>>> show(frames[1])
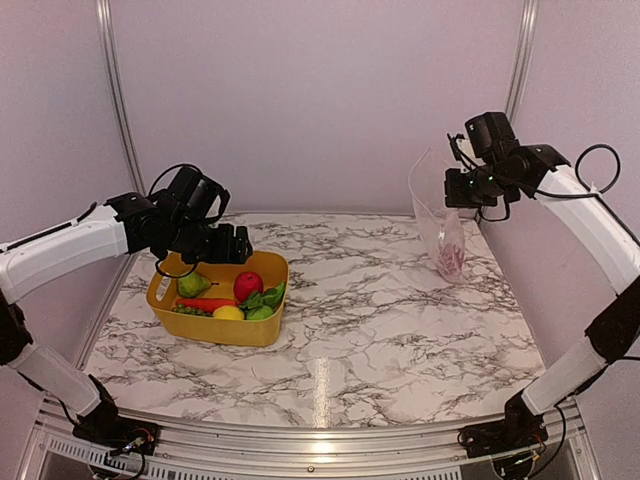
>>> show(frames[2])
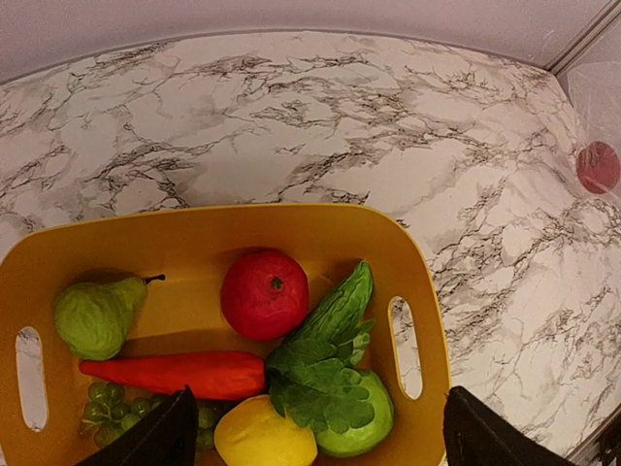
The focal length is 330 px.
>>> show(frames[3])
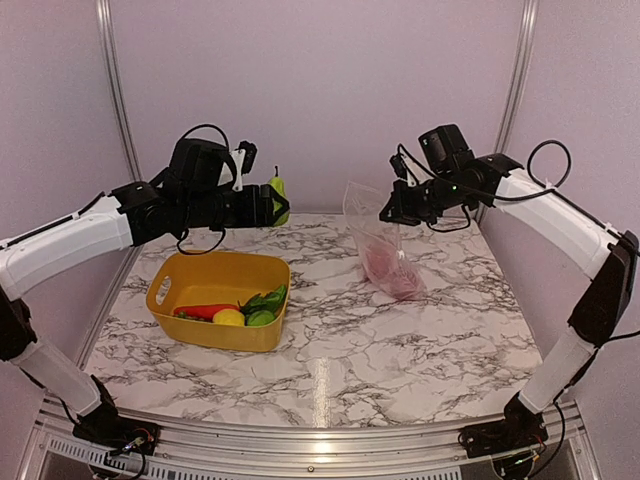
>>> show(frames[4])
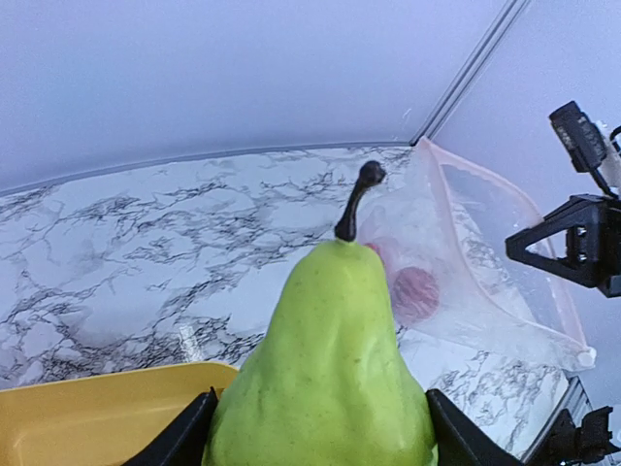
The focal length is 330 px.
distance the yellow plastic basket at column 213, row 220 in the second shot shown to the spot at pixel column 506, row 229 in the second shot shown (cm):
37
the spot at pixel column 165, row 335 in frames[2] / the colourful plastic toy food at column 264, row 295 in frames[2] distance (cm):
11
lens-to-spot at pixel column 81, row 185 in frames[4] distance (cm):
41
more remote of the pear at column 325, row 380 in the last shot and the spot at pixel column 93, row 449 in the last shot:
spot at pixel column 93, row 449 in the last shot
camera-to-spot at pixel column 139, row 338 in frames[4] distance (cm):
34
